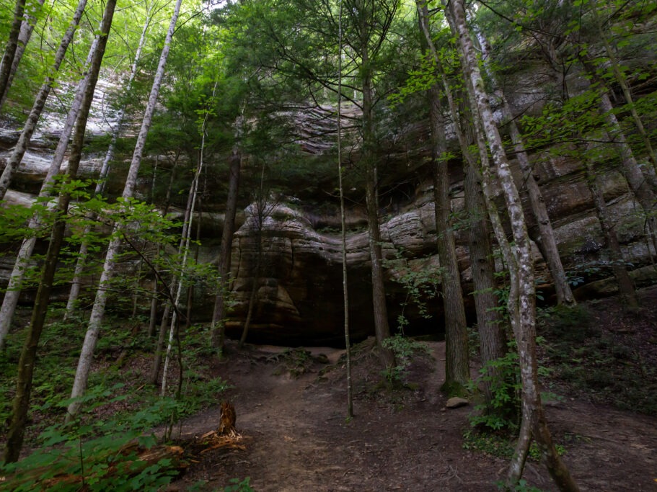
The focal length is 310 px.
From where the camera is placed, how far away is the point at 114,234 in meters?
3.28

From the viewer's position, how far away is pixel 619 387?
6.11m

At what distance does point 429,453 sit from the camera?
475 cm

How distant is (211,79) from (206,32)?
317 centimetres

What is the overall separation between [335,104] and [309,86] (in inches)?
247

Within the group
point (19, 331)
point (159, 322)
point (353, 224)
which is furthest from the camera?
point (353, 224)

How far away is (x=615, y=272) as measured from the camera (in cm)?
886

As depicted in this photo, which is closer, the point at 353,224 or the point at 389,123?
the point at 389,123

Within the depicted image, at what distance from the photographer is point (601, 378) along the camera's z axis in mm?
6369

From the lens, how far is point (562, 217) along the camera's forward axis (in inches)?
452

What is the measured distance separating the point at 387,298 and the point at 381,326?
5.33 metres

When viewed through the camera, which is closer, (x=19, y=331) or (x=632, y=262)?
(x=19, y=331)

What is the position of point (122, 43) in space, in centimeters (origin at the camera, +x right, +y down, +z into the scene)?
(-1131, -1107, 1637)

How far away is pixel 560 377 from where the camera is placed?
6754 millimetres

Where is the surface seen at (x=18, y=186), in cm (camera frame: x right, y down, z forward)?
(-1358, -258, 1292)

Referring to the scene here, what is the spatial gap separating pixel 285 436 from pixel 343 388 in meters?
3.04

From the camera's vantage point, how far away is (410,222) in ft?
42.1

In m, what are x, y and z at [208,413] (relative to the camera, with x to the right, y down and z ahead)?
(-3.11, 4.33, 7.81)

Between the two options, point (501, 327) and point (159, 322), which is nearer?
point (501, 327)

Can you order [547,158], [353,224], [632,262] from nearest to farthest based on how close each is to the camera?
[547,158], [632,262], [353,224]

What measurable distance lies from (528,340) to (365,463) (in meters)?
3.18

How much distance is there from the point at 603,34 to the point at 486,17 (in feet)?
28.0

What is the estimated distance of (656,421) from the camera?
16.9 feet
